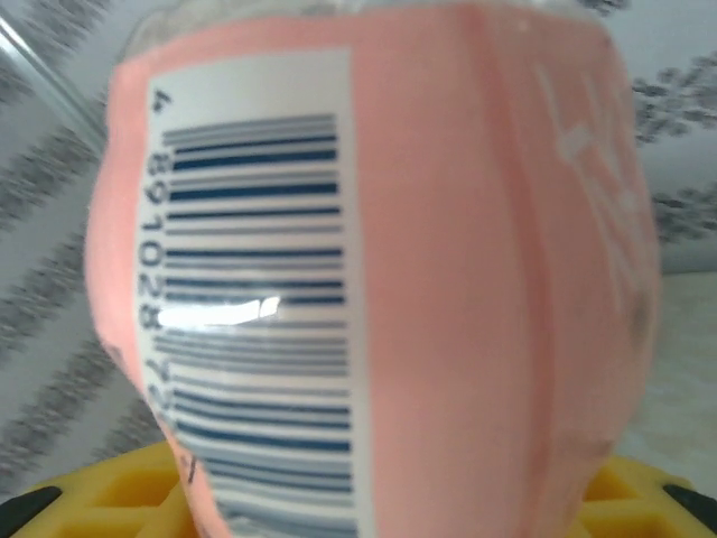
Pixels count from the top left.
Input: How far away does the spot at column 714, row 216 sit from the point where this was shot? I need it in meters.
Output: 0.461 meters.
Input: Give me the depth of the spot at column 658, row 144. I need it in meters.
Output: 0.434 meters.
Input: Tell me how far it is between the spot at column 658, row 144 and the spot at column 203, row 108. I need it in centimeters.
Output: 50.7 centimeters.
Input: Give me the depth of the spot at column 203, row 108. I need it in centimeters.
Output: 5.4 centimeters.
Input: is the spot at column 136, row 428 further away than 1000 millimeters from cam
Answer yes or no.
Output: No.
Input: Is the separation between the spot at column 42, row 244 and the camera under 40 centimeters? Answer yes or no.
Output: No.
